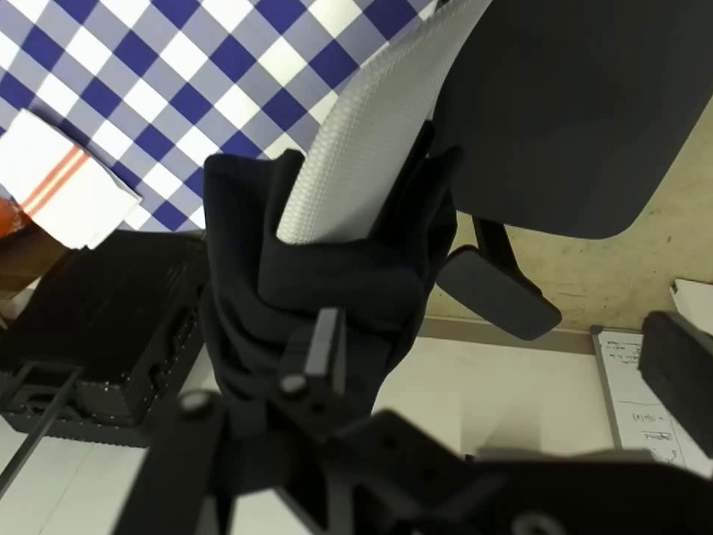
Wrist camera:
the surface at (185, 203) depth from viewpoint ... 77.8 centimetres
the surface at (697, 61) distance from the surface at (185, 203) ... 74.9 centimetres
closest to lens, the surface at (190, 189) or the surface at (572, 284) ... The surface at (190, 189)
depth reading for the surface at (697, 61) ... 74.7 centimetres
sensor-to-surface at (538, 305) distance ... 89.4 centimetres
